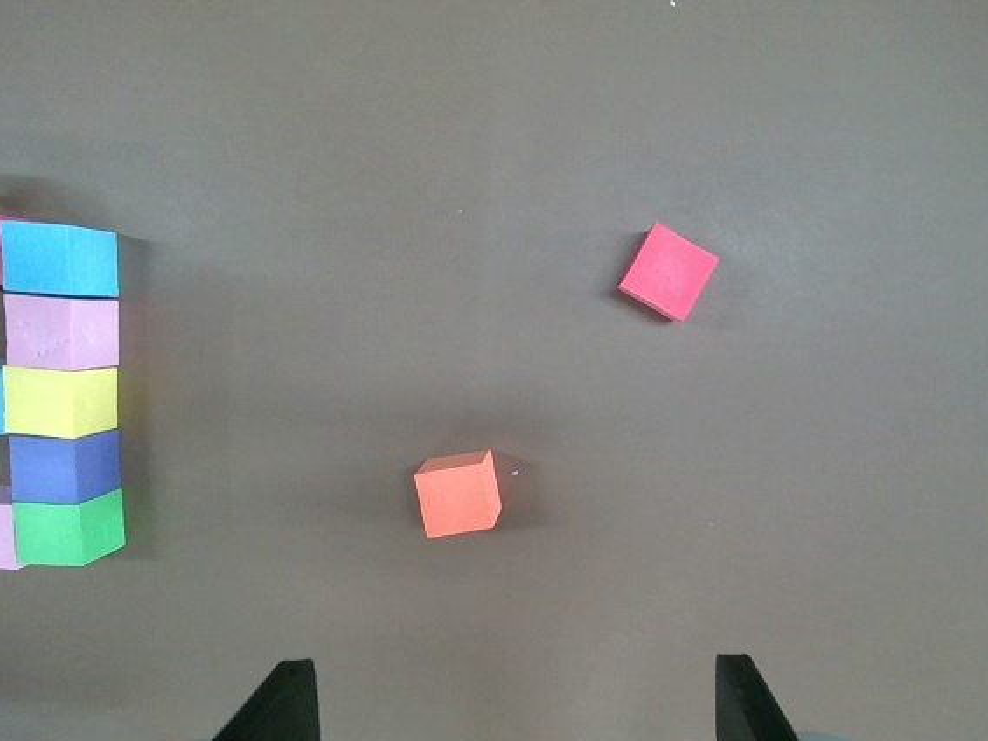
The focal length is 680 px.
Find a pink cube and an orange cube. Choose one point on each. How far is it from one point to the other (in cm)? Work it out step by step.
Pink cube: pixel (668, 275), depth ≈ 56.2 cm
Orange cube: pixel (459, 490), depth ≈ 59.3 cm
Offset in the image plane ≈ 25.5 cm
Depth offset = 59.3 - 56.2 = 3.1 cm
Total distance = √(offset in the image plane² + depth offset²) = √(25.5² + 3.1²) = 25.7 cm
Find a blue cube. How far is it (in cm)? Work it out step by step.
Position in the image: (55, 470)
Edges: (64, 440), (67, 504)
Apparent size = √((67 - 64)² + (504 - 440)²) = 64 px
Real size ≈ 5.9 cm
Distance = focal length · real size / apparent size = 680 · 5.9 / 64 = 62.7 cm
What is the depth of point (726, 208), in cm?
60.6
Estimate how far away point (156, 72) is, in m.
0.601
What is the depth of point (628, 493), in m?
0.651
